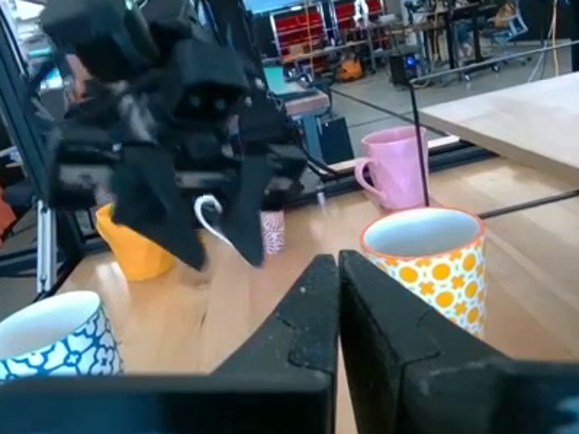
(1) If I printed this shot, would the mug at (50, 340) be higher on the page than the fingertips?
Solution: No.
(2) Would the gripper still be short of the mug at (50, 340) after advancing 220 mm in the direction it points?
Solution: No
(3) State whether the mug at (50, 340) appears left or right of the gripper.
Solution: Left, judging by the image.
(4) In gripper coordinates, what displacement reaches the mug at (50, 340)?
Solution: You'd move 170 mm to the left, 144 mm down and 169 mm forward.
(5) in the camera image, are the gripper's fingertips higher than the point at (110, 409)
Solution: Yes.
